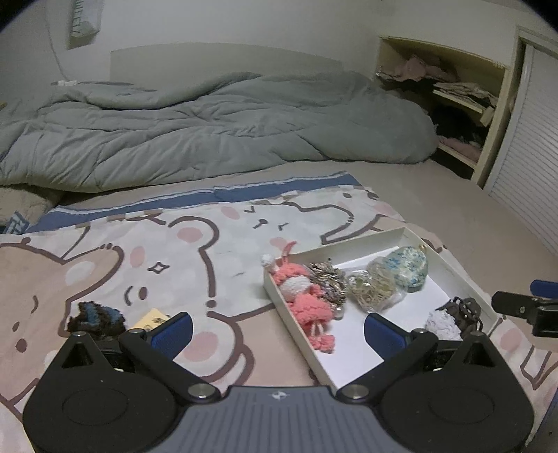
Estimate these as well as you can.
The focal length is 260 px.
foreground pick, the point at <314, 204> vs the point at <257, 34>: point at <314, 204>
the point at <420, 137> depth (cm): 94.9
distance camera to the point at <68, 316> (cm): 29.0
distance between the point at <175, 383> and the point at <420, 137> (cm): 123.6
